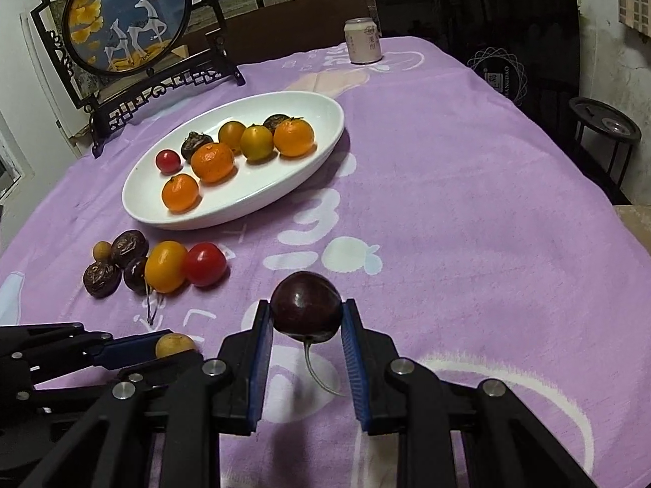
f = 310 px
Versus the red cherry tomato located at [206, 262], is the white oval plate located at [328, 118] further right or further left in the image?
Right.

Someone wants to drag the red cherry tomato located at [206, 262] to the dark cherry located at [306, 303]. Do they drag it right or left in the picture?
Right.

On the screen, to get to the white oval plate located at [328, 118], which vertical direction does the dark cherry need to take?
Up.

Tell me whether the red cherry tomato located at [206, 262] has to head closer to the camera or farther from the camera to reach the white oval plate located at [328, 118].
Farther.

